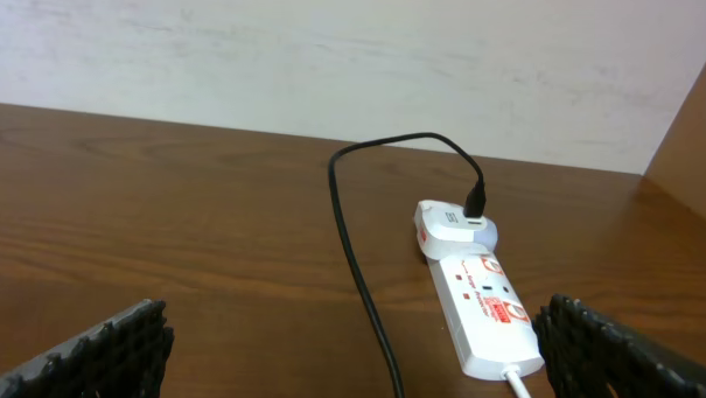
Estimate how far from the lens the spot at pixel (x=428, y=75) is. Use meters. About 0.567 m from the camera.
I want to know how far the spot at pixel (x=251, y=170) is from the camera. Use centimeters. The spot at pixel (x=251, y=170) sits about 49.5 cm away.
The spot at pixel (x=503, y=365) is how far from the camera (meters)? 0.275 m or so.
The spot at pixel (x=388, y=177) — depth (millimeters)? 521 mm.
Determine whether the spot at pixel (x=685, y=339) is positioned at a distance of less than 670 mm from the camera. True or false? True
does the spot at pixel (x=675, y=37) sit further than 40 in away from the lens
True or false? False
